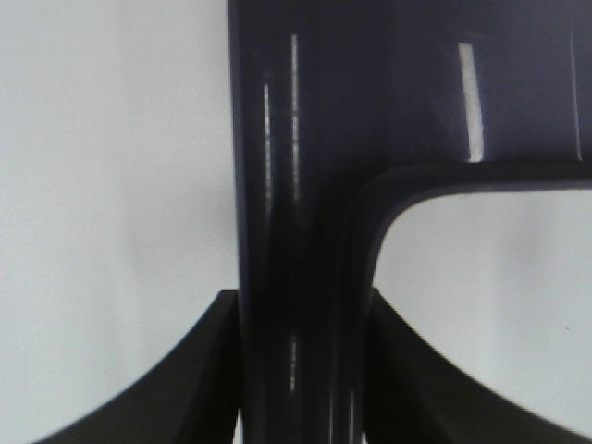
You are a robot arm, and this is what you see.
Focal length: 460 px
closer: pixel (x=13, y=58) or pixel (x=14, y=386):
Pixel (x=13, y=58)
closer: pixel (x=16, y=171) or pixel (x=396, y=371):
Pixel (x=396, y=371)
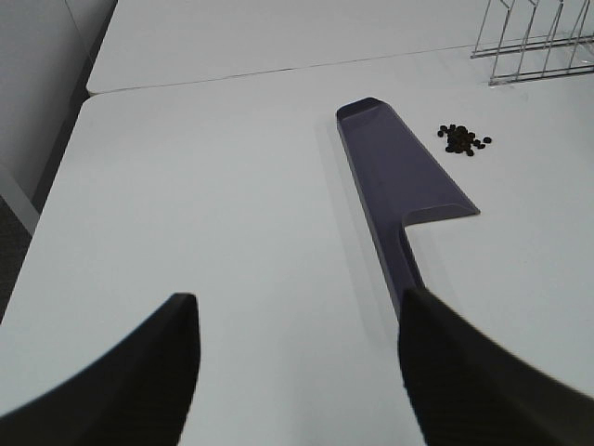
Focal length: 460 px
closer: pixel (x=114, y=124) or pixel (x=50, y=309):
Pixel (x=50, y=309)
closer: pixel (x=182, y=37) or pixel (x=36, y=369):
Pixel (x=36, y=369)
